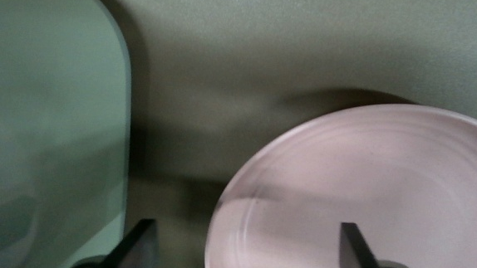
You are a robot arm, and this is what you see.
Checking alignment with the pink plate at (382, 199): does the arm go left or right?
Right

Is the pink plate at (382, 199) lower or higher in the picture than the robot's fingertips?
Higher

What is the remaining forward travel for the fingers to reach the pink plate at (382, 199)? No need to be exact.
Around 0.03 m

